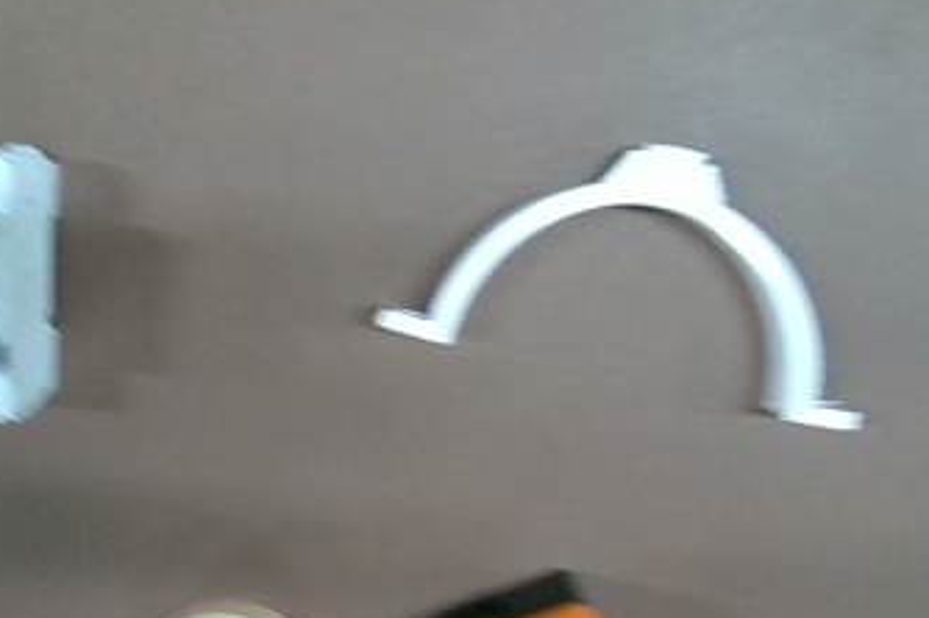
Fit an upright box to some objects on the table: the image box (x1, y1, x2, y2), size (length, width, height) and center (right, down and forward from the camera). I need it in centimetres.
- white plastic arch: [373, 145, 865, 431], [15.3, 7.2, 2.1], [5.4, -1.3, 34.3] cm

